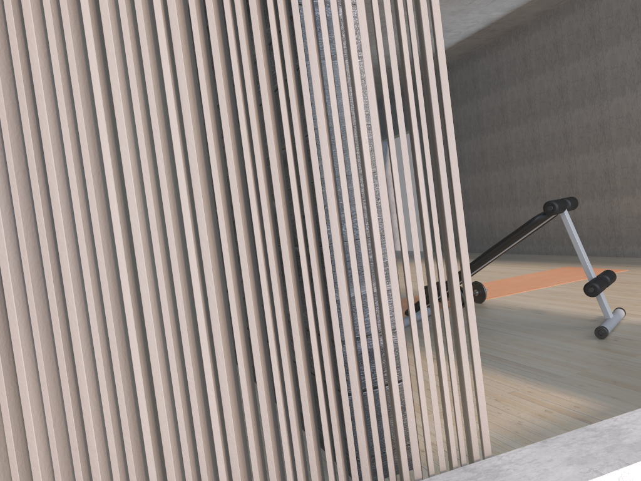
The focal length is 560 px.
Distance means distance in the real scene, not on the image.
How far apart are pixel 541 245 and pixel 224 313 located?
21.2 ft

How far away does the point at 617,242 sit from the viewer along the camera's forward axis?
5.78m

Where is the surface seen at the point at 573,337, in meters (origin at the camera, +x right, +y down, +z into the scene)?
(1.36, 0.52, 2.99)

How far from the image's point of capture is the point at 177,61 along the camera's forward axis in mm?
997

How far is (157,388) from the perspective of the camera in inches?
38.7

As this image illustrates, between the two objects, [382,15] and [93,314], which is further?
[382,15]

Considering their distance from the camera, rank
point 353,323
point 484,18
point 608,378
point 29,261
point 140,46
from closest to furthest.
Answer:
point 29,261
point 140,46
point 353,323
point 608,378
point 484,18

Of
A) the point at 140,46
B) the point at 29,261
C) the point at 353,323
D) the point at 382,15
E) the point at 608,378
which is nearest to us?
the point at 29,261

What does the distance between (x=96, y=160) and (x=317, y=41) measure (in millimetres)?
486

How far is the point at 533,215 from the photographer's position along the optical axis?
688 cm

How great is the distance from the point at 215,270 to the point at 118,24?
1.54ft

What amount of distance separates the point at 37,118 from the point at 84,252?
24 cm

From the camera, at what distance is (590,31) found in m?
5.74

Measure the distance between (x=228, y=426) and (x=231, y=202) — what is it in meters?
1.94

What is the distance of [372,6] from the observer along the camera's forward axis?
1.15 metres

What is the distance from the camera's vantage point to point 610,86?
5616 millimetres

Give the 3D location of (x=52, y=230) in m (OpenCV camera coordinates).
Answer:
(-0.45, -0.02, 0.94)

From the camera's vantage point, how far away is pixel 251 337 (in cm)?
104

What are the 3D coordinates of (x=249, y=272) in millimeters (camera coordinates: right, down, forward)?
(-133, 59, 1042)

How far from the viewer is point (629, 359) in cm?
252

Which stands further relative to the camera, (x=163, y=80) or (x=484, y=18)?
(x=484, y=18)

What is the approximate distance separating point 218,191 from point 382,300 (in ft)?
1.30

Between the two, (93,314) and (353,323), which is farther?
(353,323)
